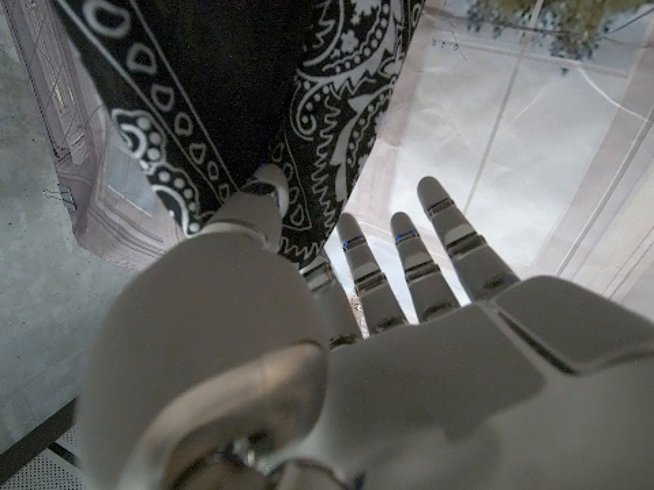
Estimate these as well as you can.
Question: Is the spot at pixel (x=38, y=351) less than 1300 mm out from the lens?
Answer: Yes

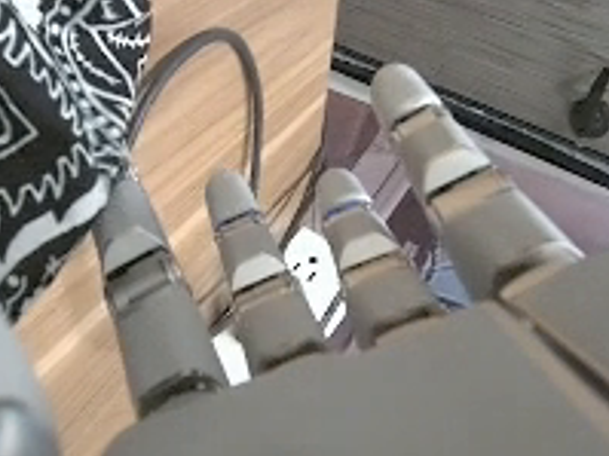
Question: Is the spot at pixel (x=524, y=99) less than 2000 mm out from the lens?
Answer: Yes

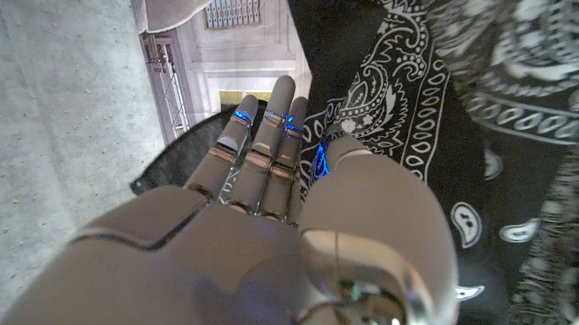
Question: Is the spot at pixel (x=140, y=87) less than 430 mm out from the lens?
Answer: No

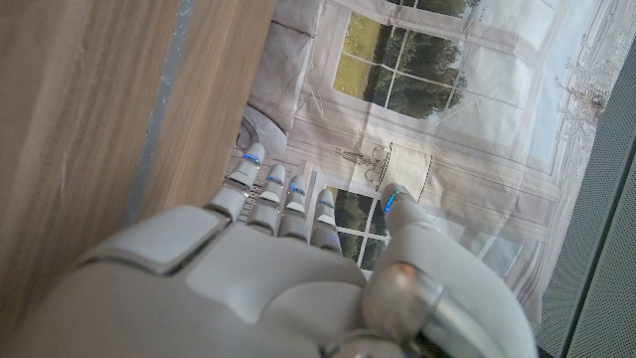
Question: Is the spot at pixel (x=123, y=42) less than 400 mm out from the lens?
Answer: Yes

